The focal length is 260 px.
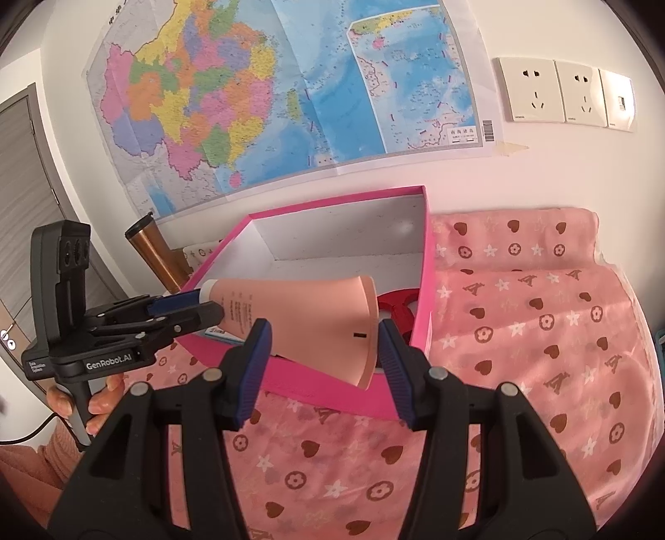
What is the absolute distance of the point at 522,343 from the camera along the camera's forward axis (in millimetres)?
189

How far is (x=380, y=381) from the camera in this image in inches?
5.47

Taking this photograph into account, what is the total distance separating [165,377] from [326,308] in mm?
363

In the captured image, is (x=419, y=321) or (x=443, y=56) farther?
(x=443, y=56)

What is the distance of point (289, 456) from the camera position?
191 mm

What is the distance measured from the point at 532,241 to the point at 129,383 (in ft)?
2.281

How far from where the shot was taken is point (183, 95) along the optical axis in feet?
1.155

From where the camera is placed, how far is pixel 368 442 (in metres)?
0.183

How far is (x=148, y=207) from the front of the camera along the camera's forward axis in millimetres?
620

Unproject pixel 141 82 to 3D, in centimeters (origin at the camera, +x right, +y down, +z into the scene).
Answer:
(-40.0, -39.5, 35.1)

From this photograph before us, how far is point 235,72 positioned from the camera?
299mm

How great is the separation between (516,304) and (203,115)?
555mm

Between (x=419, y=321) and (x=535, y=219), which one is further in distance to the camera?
(x=535, y=219)

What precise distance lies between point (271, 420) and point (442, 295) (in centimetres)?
24.6

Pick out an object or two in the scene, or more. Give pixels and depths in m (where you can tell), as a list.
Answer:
- pink cloth [540, 332]
- box [428, 266]
- copper tumbler [154, 254]: 0.493 m
- tube [316, 320]: 0.127 m

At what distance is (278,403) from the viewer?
0.247 meters

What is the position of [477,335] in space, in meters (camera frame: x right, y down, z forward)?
(0.160, 0.077, 0.221)

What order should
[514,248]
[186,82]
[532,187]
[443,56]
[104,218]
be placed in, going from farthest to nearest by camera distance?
1. [104,218]
2. [186,82]
3. [514,248]
4. [532,187]
5. [443,56]
